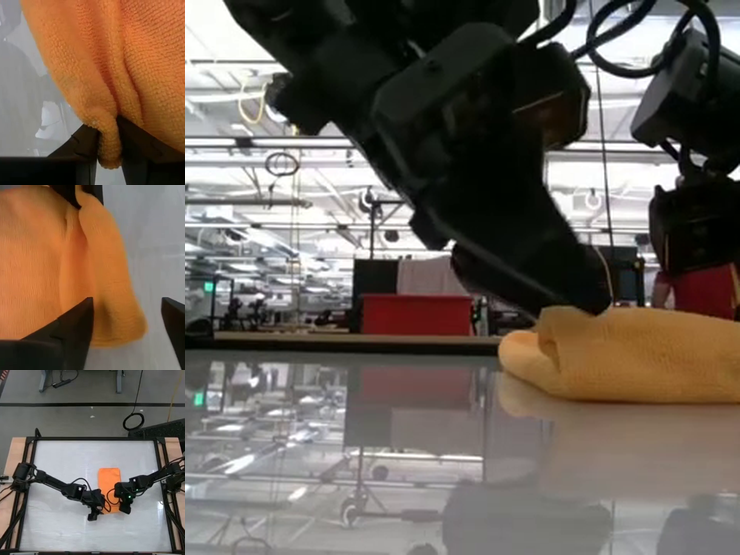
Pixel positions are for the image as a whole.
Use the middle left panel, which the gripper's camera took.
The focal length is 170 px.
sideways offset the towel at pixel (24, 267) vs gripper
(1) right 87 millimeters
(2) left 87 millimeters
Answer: 2
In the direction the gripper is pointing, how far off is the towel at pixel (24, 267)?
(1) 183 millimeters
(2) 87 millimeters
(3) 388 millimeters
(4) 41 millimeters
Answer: 4
